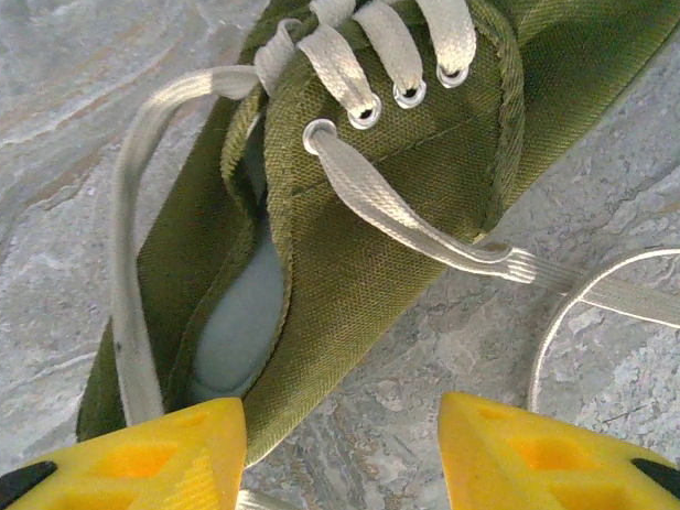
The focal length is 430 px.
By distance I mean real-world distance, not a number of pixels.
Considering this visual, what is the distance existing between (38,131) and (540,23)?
20.6 cm

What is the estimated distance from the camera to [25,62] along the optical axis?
0.632 ft

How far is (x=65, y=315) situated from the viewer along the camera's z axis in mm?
194

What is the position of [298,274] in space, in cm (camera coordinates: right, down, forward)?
(-1.0, 0.5, 10.6)

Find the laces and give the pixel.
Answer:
(413, 221)

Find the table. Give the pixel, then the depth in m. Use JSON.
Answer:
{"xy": [84, 89], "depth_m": 0.186}

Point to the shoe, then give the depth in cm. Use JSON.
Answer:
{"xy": [392, 232], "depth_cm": 9.3}

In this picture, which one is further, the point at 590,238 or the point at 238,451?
the point at 590,238

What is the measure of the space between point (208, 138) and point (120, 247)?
0.149ft

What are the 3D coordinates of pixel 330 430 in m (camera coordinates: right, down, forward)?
(-0.004, 0.068, 0.168)

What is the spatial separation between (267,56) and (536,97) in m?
0.067

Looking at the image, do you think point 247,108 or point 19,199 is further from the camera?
point 19,199

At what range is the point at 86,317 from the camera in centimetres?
19.1

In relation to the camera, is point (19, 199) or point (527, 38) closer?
point (527, 38)

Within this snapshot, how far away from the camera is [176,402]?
0.128 meters

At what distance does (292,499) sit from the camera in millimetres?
173

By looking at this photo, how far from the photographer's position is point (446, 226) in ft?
0.346

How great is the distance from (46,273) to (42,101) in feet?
0.256

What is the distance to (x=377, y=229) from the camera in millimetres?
103

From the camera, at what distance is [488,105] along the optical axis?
4.09 inches
